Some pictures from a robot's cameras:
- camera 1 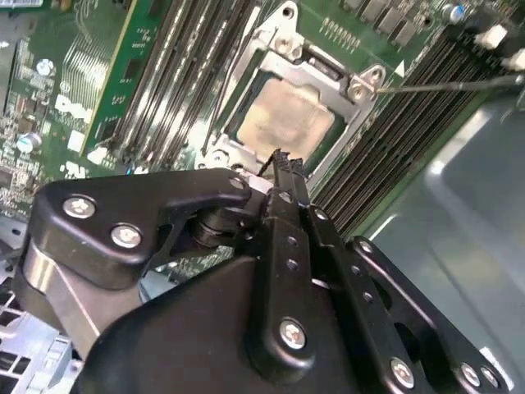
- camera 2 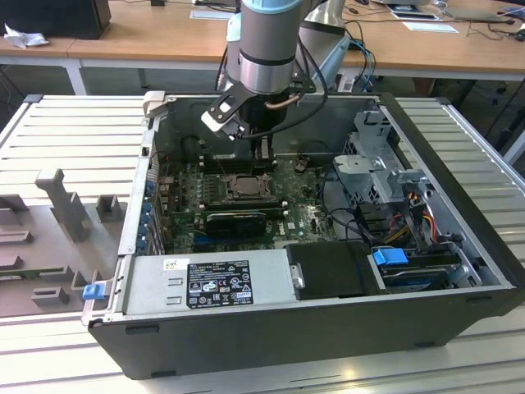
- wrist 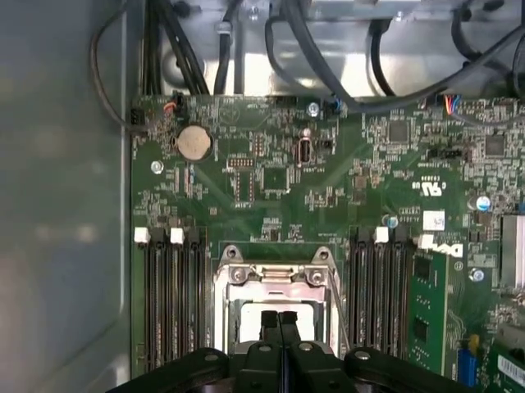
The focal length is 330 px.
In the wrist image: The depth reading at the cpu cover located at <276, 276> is 19.2 cm.
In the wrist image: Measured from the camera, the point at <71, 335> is 14.5 cm away.
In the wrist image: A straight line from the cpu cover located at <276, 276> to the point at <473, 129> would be 14.8 cm long.
